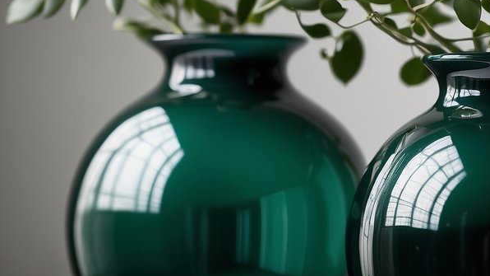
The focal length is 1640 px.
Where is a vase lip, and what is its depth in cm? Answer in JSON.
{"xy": [227, 43], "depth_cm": 125.1}
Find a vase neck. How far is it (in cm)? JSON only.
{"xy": [225, 63], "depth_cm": 125.9}
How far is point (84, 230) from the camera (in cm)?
122.9
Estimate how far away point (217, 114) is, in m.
1.236
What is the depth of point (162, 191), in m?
1.209
